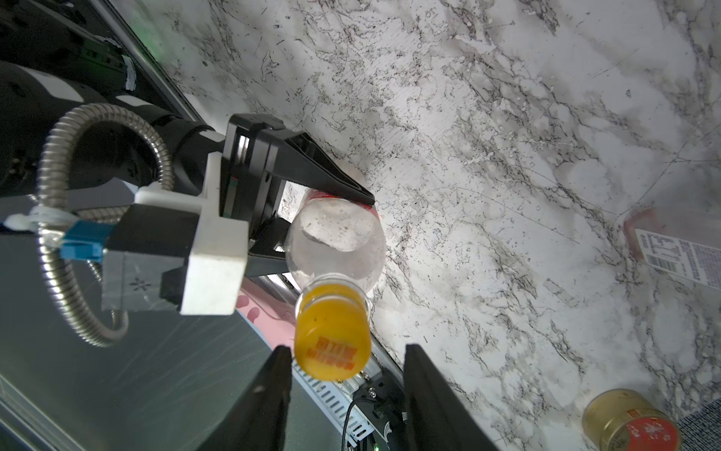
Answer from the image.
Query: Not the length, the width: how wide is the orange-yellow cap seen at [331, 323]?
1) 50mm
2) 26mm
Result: 2
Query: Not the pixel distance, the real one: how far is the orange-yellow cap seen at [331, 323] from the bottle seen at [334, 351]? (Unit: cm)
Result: 0.9cm
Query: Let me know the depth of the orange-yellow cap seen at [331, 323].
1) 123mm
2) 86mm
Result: 2
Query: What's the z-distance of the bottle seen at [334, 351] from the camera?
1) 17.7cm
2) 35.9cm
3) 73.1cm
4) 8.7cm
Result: 4
